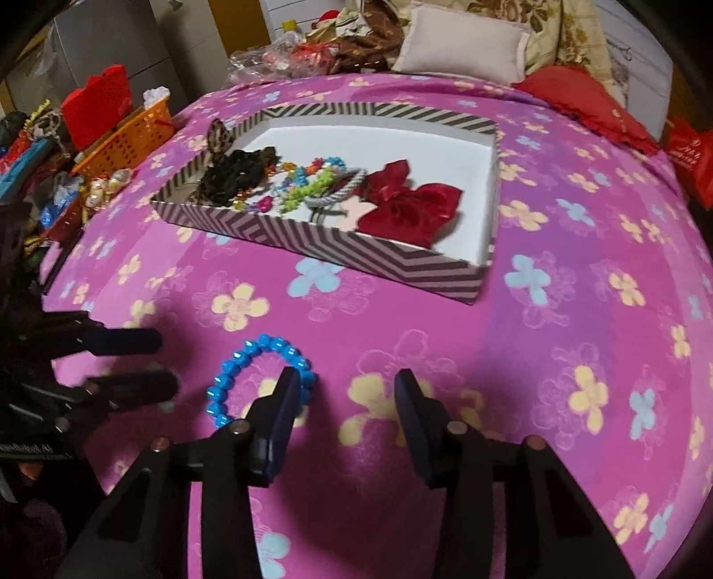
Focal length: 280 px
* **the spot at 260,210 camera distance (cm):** 22.8
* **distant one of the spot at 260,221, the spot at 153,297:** spot at 153,297
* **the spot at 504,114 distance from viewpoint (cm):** 30.4
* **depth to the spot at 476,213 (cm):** 18.9
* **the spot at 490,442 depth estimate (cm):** 7.1
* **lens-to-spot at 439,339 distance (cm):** 14.4
